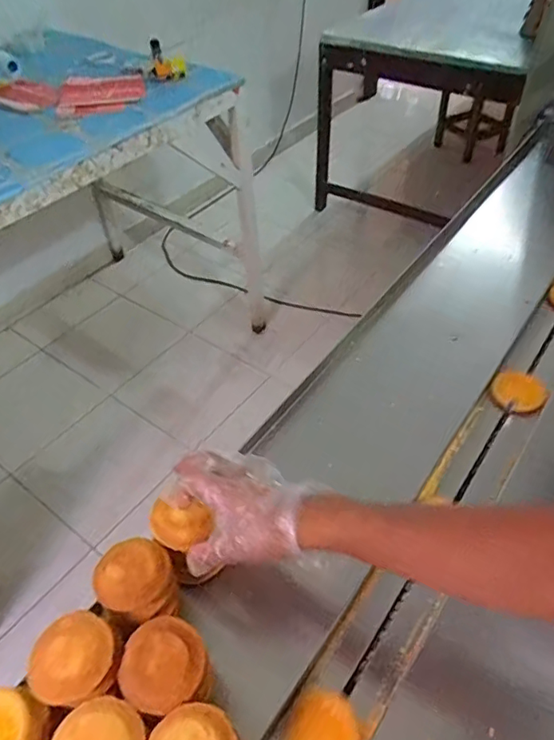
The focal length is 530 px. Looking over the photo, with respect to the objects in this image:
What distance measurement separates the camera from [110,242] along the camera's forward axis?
2185mm

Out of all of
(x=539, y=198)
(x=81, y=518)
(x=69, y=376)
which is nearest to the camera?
(x=539, y=198)

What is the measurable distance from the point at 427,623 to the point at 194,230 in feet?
4.957

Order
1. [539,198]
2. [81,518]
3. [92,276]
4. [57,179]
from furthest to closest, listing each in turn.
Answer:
[92,276] > [81,518] > [539,198] > [57,179]

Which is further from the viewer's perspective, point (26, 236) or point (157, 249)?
point (157, 249)

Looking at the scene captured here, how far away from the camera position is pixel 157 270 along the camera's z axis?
7.206 feet

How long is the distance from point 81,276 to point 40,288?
17.0 cm

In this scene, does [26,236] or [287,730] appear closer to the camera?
[287,730]

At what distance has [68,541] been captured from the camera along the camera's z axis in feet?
4.843

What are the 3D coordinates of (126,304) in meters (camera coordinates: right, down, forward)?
(-0.597, -0.261, 2.114)

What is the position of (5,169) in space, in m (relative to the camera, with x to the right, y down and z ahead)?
(-0.520, -0.383, 1.022)

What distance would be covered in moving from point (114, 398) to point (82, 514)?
41.2 centimetres

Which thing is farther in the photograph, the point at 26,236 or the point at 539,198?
the point at 26,236

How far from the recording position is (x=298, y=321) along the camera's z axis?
2.069 meters

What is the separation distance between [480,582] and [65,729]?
34.6 centimetres

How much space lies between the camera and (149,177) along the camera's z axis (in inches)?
82.72

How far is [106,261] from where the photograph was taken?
2200mm

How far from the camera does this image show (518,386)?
2.489 ft

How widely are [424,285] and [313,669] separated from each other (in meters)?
0.646

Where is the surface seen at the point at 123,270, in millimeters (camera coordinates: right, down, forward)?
(-635, -411, 2203)

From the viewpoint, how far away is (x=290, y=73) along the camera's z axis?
8.590ft

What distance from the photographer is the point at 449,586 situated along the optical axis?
0.417 metres

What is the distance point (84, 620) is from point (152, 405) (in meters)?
1.288
